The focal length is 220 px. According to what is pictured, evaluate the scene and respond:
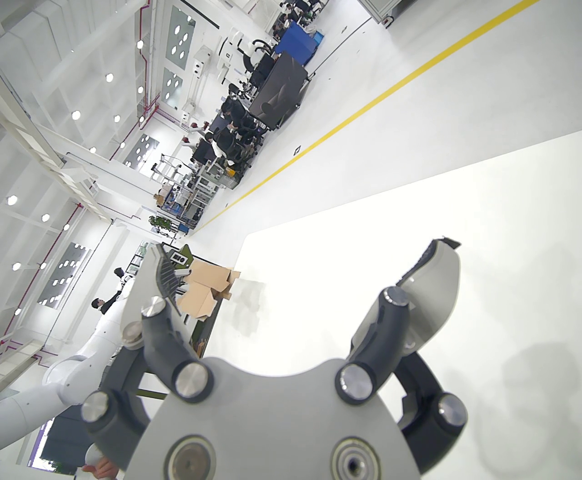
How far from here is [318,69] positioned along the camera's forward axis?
2.97 meters

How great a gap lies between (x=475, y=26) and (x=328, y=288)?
74.93 inches

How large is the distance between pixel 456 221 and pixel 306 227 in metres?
0.35

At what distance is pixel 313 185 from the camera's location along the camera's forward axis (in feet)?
5.80

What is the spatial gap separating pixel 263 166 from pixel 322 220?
2.60 m

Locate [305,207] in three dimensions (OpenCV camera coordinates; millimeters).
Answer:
(125, -157, 1704)

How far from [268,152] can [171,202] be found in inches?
88.52

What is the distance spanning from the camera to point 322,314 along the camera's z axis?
1.293 feet

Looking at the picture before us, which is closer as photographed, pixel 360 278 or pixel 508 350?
pixel 508 350

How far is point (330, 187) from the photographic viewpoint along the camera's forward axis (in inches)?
61.94

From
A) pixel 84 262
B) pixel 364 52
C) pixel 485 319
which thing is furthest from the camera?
pixel 84 262

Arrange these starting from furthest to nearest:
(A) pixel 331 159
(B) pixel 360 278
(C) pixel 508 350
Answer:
(A) pixel 331 159
(B) pixel 360 278
(C) pixel 508 350

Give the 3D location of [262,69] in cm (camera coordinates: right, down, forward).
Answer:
(-33.2, -190.9, 256.7)

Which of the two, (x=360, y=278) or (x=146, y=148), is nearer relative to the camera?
(x=360, y=278)

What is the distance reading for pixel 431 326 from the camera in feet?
0.25

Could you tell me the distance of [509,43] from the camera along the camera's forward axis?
983 millimetres

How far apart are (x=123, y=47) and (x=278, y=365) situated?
6152 millimetres

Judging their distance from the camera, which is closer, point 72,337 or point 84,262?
point 72,337

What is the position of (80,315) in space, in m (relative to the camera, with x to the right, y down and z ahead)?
(-4.418, 1.892, 4.194)

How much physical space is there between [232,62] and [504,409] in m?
3.26

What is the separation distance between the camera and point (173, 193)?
159.21 inches

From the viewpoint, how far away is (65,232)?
14.948 ft

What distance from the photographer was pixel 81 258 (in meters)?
4.59
